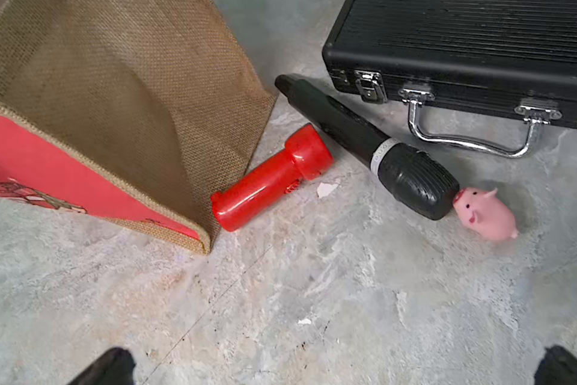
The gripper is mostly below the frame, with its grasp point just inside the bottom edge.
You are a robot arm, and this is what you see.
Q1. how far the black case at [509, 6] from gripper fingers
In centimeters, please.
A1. 35.3

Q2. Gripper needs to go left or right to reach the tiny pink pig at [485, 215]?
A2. right

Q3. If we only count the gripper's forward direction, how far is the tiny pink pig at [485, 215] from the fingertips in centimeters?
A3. 18.8

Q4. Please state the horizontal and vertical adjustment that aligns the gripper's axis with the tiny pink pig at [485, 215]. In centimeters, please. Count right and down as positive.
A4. [11.9, 9.6]

